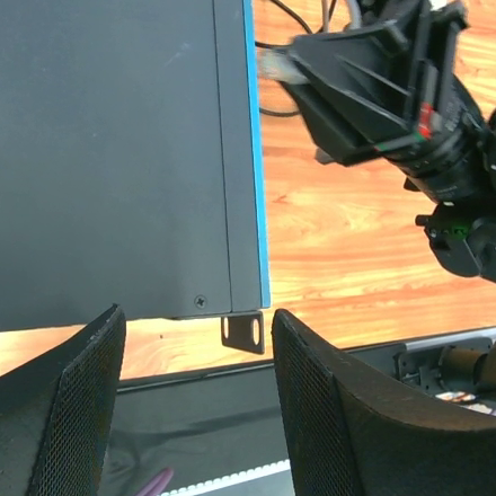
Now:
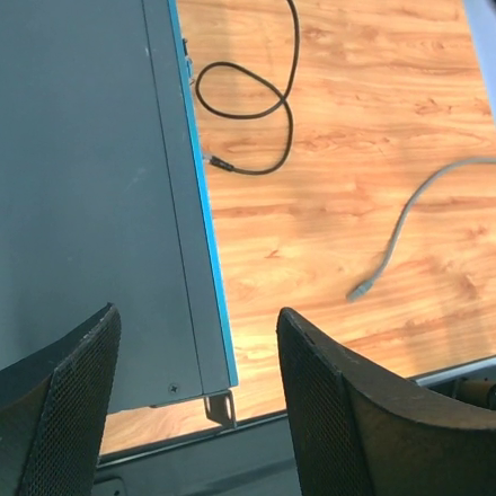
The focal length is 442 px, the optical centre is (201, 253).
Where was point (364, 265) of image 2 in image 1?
[371, 222]
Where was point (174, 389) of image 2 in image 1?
[200, 302]
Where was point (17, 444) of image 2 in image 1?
on the gripper
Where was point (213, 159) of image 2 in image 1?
hidden
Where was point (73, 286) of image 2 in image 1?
[97, 171]
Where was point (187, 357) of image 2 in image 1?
[218, 270]
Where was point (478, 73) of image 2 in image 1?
out of view
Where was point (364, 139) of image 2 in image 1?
hidden
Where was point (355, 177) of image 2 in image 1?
hidden
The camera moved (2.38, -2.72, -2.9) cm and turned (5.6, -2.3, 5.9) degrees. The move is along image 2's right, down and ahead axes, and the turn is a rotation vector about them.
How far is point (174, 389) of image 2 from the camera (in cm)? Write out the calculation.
Same point in image 1: (200, 302)
Lens distortion: small
With the camera's turn undone = (200, 302) rotated by (-5.6, 2.3, -5.9) degrees = (225, 345)
Parallax in x = 225 − 174 = 51 px
Pixels from centre = 225 − 201 = 24 px
Depth = (focal length × move right − pixels from centre × move ahead) ÷ parallax = (442 × 2.38 − 24 × (-2.9)) ÷ 51 = (1051.96 − (-69.6)) ÷ 51 = 1121.56 ÷ 51 = 22.0 cm
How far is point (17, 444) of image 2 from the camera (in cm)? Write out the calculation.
Same point in image 1: it moves with the camera, so can't triangulate
Estimated depth ≈ 6.5 cm
